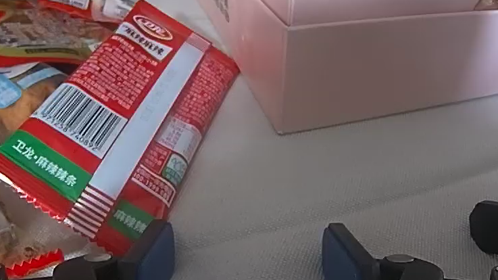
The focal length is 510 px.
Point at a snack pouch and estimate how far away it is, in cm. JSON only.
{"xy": [105, 153], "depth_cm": 17.1}
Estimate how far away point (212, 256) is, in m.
0.161
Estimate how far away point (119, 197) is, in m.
0.165
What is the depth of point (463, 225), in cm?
17.3
